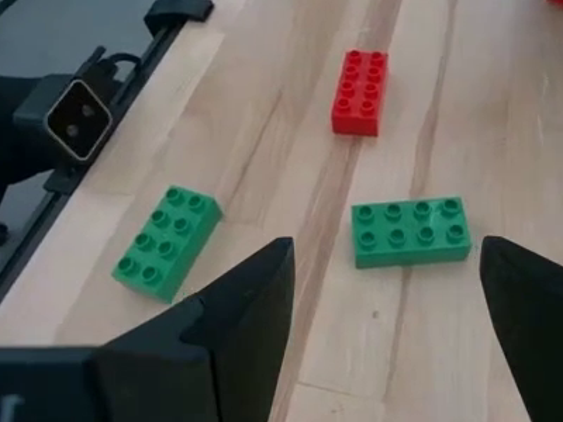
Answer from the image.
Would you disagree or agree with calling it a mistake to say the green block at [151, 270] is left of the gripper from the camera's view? disagree
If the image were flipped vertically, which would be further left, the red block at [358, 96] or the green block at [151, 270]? the green block
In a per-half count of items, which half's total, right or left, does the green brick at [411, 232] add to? right
